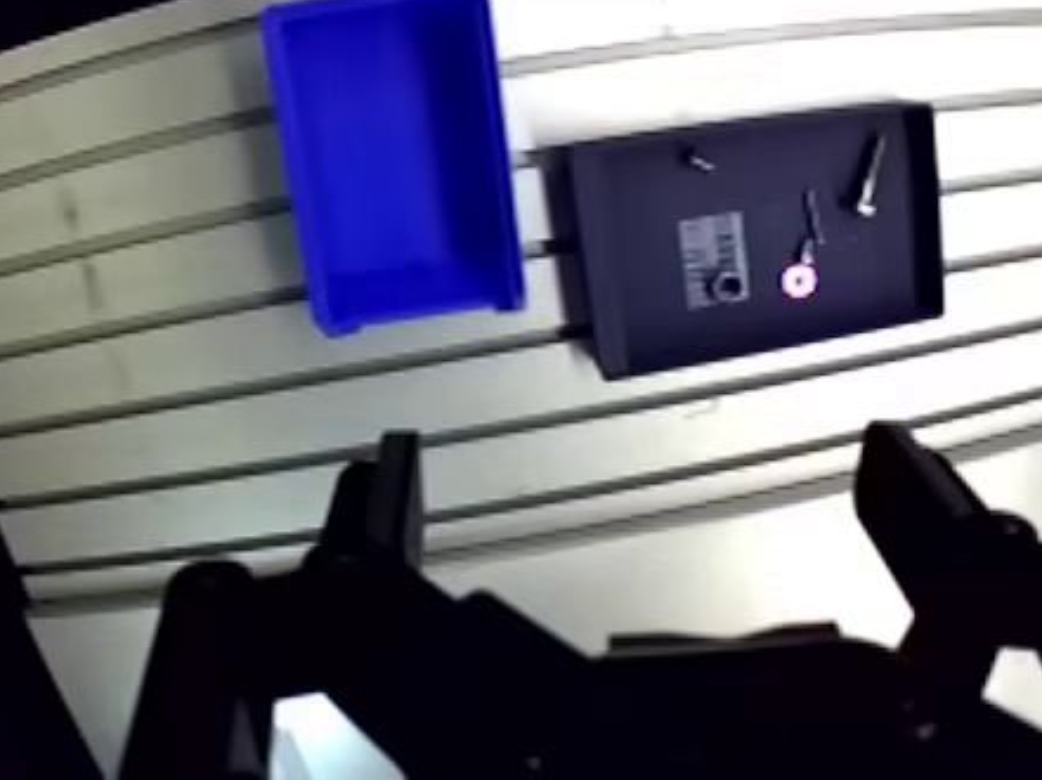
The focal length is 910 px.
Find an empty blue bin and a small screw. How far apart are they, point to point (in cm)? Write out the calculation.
Empty blue bin: at (391, 145), depth ≈ 47.0 cm
Small screw: at (695, 157), depth ≈ 46.9 cm
Gap across the image ≈ 16.2 cm
Depth gap = 47.0 - 46.9 = 0.1 cm
Straight-line distance = sqrt(gap across the image^2 + depth gap^2) = sqrt(16.2^2 + 0.1^2) = 16.2 cm
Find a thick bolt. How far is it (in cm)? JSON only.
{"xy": [870, 171], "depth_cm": 47.3}
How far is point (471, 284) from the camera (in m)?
0.468
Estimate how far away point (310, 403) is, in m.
0.515
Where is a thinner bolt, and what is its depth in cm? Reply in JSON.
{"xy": [806, 254], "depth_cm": 48.9}
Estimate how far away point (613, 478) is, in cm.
53.5
